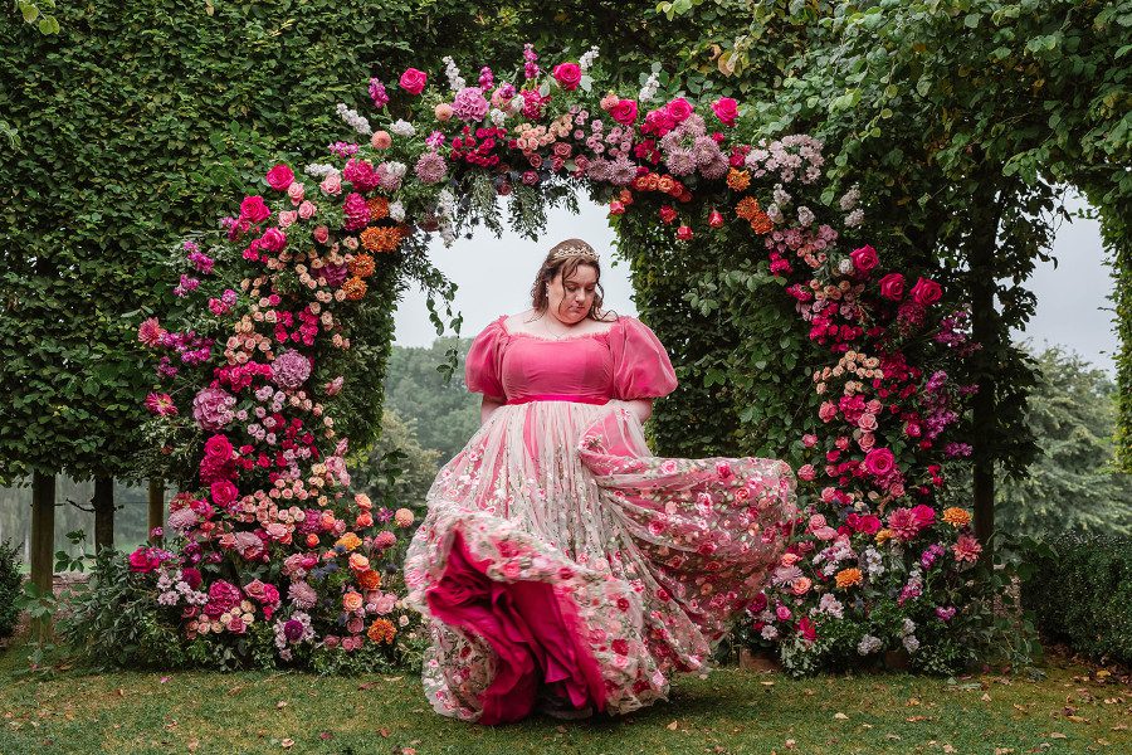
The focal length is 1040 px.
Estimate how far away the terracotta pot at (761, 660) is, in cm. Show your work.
Opposite edges: (738, 658), (779, 667)
True size: about 22.6 cm
Size in pixels = sqrt((779 - 738)^2 + (667 - 658)^2) = 42 px
Depth = focal length * true size / size in pixels = 1040 * 22.6 / 42 = 559.6 cm
